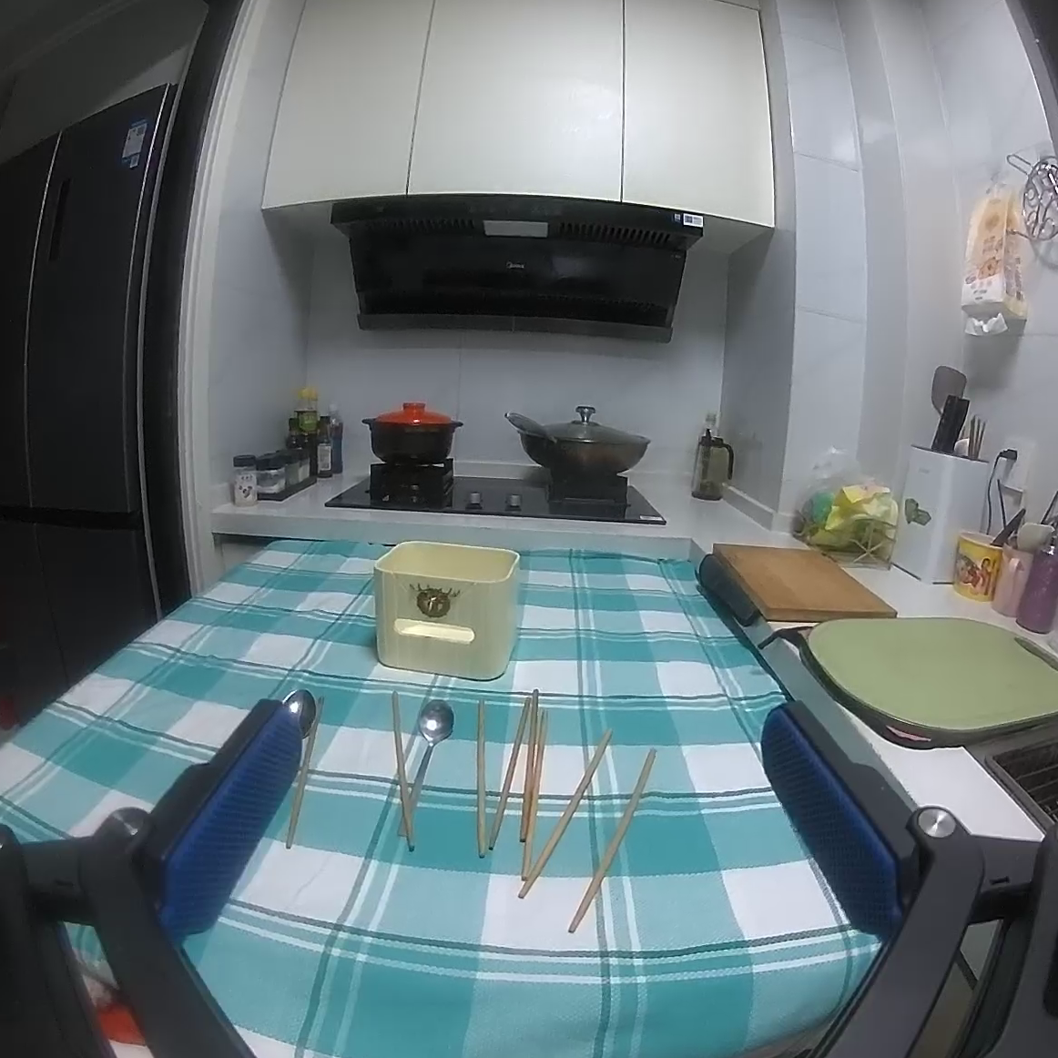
Prompt: Sliding the wooden cutting board located at (793,583) straight sideways out of the frame, which way is the shorter trip, right or left?
Response: Right.

Prompt: To drag the green board located at (950,681) toward the centre of the photo, which way should it be pulled, right or left?
Response: Left.

